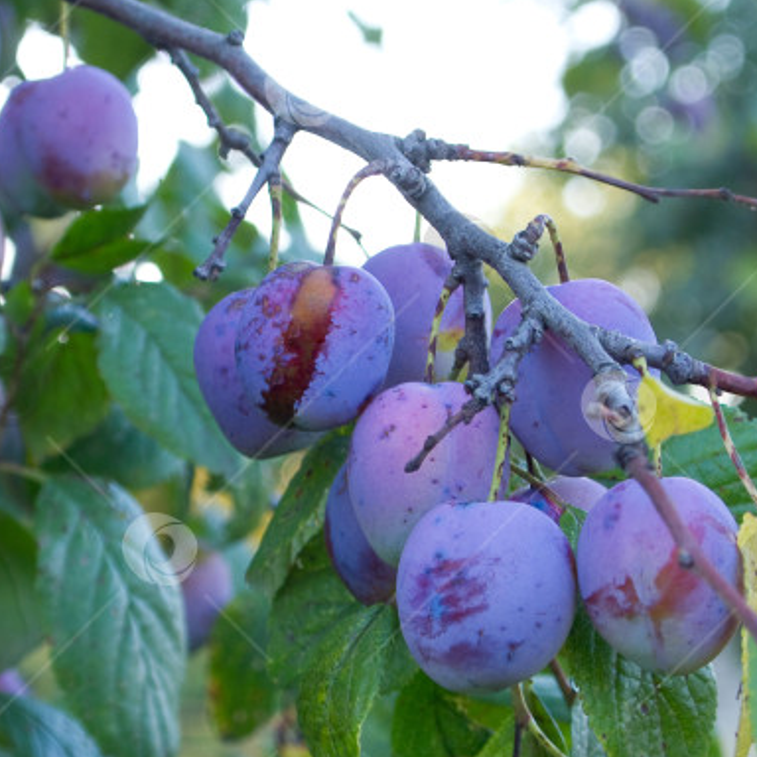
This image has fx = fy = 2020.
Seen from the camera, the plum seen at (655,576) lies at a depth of 38.9 cm.
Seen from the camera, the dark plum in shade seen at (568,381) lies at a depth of 42.4 cm.
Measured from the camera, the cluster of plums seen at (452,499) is 42.1 cm away.
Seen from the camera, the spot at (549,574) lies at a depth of 40.4 cm.
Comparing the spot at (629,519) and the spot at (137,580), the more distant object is the spot at (137,580).
